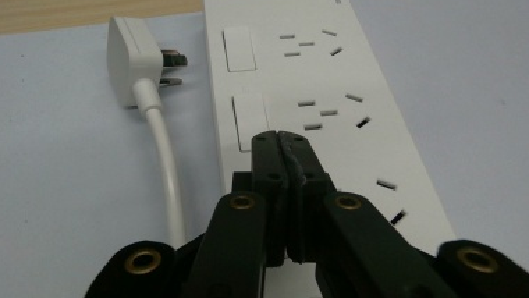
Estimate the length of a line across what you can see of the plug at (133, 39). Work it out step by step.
Physical size ~ 3.4 cm
Edges: (122, 17), (153, 81)
Size in the image = sqrt((153 - 122)**2 + (81 - 17)**2) = 71 px
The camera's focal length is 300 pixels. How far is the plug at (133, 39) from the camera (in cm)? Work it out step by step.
Distance from the camera = focal length * physical size / size in the image = 300 * 3.4 / 71 = 14.4 cm
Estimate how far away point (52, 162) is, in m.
0.148
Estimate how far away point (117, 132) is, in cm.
15.7
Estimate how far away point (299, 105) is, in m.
0.140
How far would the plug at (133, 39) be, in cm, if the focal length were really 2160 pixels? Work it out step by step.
Distance from the camera = focal length * physical size / size in the image = 2160 * 3.4 / 71 = 103.4 cm
